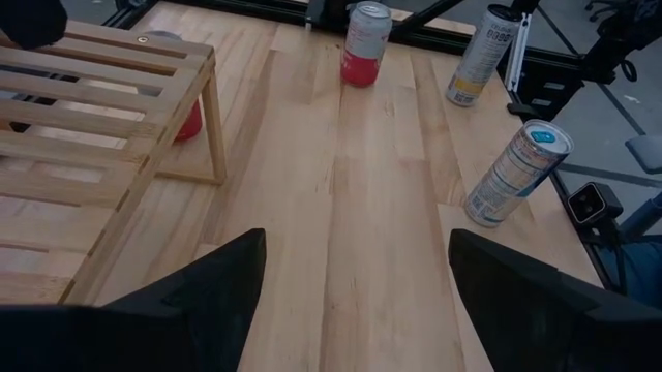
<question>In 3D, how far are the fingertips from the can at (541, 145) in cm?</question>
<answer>30.6</answer>
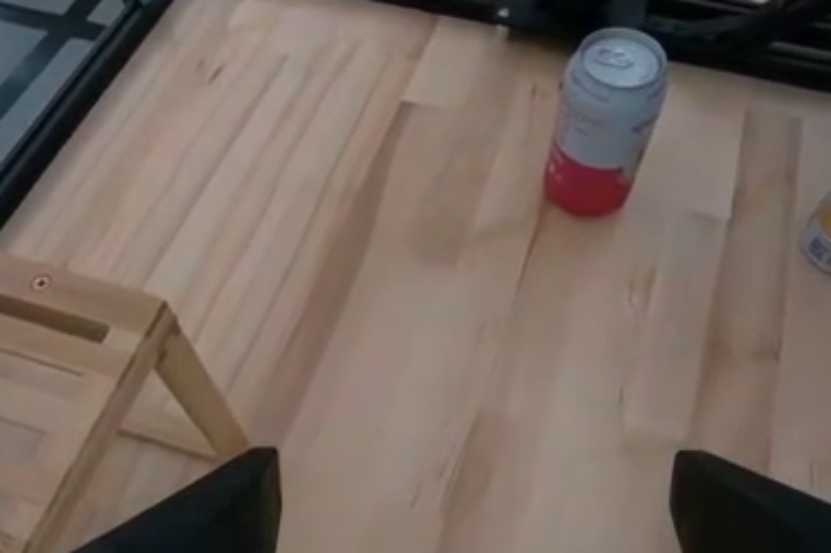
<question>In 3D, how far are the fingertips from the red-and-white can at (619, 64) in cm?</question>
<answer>40.7</answer>
